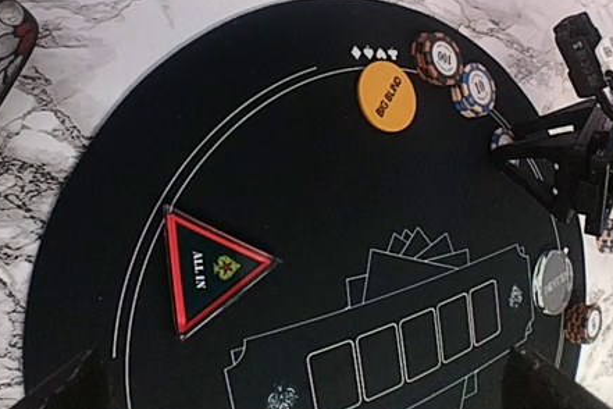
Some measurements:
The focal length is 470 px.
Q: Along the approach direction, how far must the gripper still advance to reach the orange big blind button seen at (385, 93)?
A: Still 23.2 cm.
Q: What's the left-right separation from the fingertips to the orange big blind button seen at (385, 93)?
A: For the orange big blind button seen at (385, 93): 5.5 cm right.
